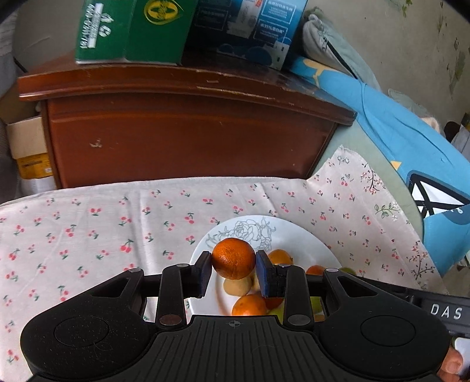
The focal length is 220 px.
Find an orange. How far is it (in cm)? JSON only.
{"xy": [234, 259], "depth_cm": 14.0}
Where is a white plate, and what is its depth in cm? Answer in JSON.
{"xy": [268, 234], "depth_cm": 28.1}
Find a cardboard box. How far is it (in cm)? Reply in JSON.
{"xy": [257, 31], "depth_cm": 35.7}
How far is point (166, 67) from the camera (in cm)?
17.6
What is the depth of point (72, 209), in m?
0.22
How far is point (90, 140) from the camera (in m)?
0.21
